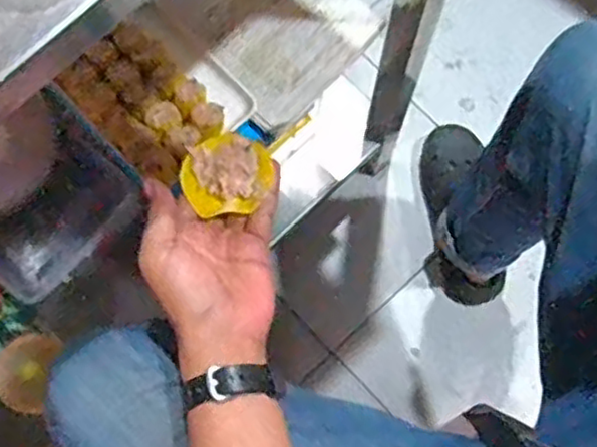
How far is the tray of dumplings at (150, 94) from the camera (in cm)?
73.4
